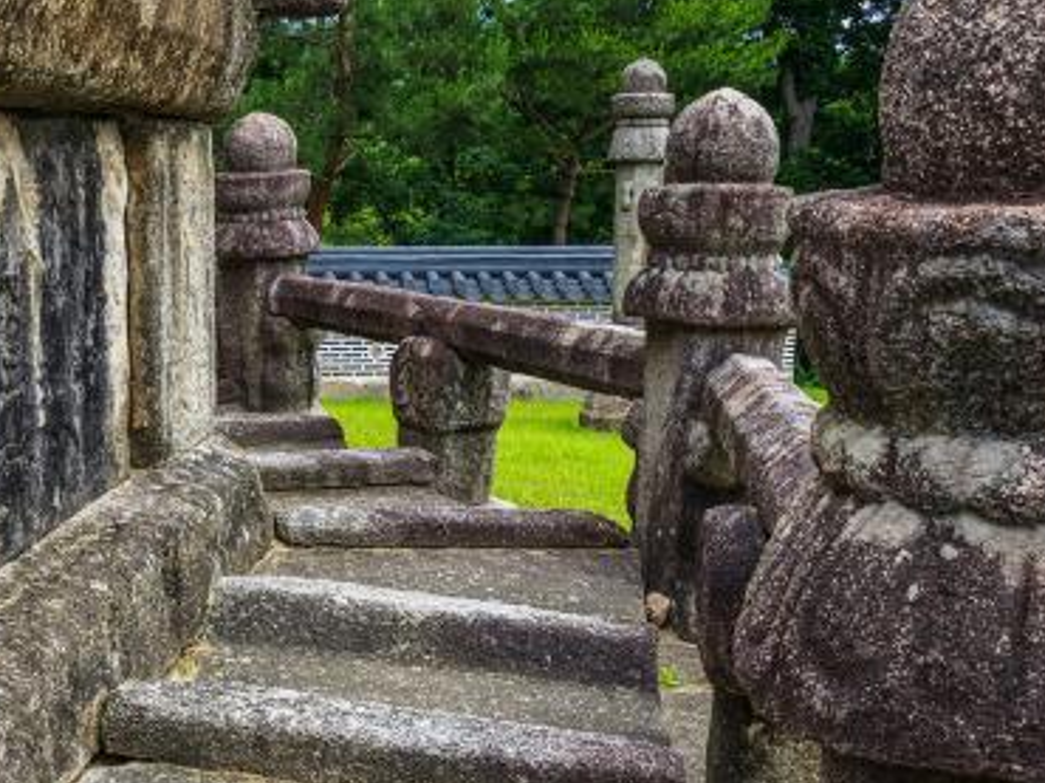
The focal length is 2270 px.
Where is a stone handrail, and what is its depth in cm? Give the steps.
Pixel: (473, 332)
Endpoints: (272, 292), (642, 366)
Apparent size = √((642 - 272)² + (366 - 292)²) = 377 px
Real size ≈ 82.6 cm
Distance from the camera = focal length · real size / apparent size = 2270 · 82.6 / 377 = 497.4 cm
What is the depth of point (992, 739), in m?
1.852
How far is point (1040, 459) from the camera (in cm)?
183.5
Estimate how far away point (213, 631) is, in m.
3.256
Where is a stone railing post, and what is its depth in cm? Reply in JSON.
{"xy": [682, 453], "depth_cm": 393.7}
